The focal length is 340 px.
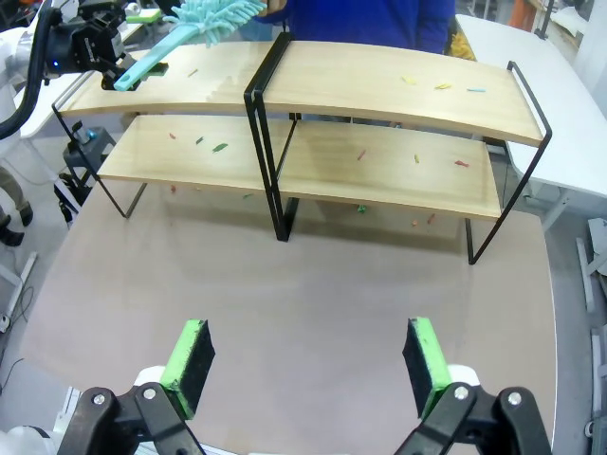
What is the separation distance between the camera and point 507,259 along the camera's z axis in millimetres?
649

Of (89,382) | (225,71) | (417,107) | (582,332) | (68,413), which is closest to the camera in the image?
(417,107)

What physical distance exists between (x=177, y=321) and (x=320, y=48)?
56.3cm

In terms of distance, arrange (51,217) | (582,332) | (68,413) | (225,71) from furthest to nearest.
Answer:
1. (51,217)
2. (582,332)
3. (68,413)
4. (225,71)

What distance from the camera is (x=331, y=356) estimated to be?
58.0 centimetres

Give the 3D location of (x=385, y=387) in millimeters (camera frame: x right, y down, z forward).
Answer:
(142, 265, 543)

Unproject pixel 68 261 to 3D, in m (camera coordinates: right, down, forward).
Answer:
(-0.593, 0.067, 0.722)

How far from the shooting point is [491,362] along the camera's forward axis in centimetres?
54.2

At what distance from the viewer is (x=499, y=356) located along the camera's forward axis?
0.545 metres

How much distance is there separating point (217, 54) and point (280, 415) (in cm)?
63.0

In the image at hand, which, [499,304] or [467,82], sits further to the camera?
[499,304]

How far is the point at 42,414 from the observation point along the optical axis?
1140 mm

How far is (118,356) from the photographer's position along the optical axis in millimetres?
592

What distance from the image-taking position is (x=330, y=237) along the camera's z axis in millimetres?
712

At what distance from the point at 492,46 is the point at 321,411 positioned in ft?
4.976

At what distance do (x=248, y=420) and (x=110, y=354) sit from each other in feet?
1.043

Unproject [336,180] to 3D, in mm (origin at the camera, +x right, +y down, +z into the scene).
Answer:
(56, -93, 583)

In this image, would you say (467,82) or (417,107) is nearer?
(417,107)

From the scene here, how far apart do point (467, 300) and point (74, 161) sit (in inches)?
81.29

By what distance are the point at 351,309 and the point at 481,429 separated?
1.817 ft

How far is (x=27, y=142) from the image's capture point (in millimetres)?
1135

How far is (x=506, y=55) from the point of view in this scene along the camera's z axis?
1.134 metres

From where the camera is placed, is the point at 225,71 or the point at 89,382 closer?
the point at 225,71
